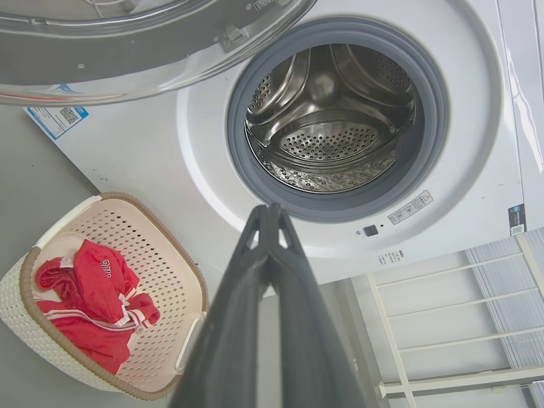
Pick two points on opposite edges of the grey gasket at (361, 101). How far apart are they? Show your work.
True size: about 34.3 cm
Opposite edges: (248, 187), (425, 53)
Apparent size = sqrt((425 - 248)^2 + (187 - 53)^2) = 222 px
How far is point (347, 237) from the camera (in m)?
0.560
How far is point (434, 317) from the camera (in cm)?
162.0
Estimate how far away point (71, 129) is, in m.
0.497
